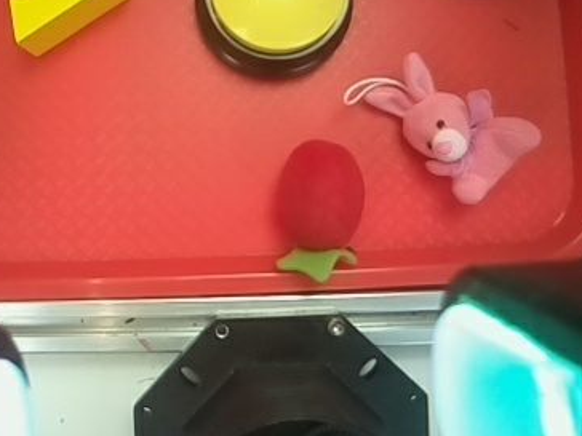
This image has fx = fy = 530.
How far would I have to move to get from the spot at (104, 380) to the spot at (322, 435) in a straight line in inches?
approximately 5.2 inches
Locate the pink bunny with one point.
(451, 133)
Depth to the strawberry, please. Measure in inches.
approximately 10.3 inches
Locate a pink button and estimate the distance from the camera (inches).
not in frame
